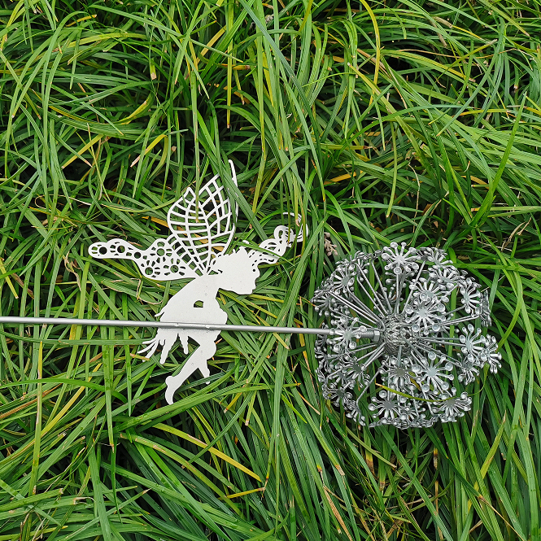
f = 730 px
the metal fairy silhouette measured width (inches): 6
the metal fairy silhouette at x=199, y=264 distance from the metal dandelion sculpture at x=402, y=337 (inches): 7
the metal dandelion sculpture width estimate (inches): 6
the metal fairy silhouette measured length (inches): 8
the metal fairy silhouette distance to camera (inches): 25
